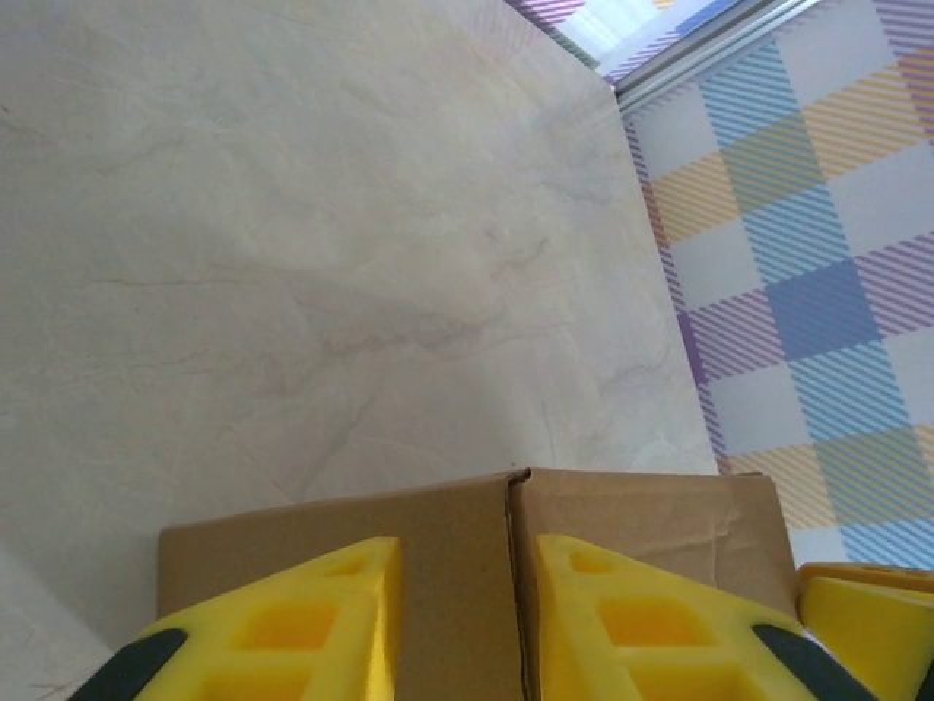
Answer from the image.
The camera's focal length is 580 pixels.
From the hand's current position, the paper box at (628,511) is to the right.
